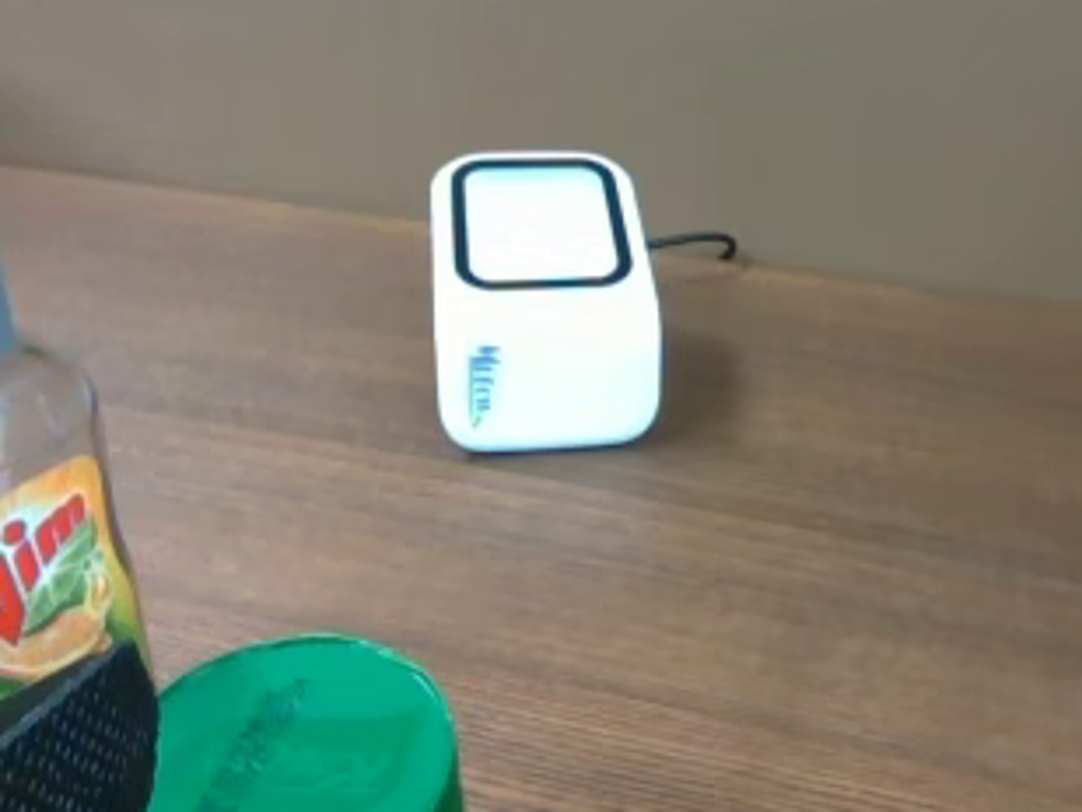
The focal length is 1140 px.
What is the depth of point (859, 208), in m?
0.621
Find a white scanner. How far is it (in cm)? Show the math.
Position in the image: (548, 299)
Opposite edges: (437, 304), (658, 296)
Apparent size = √((658 − 437)² + (304 − 296)²) = 221 px
Real size ≈ 8.7 cm
Depth = focal length × real size ÷ apparent size = 1140 × 8.7 ÷ 221 = 44.9 cm
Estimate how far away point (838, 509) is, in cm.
43.7
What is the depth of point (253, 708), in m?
0.225
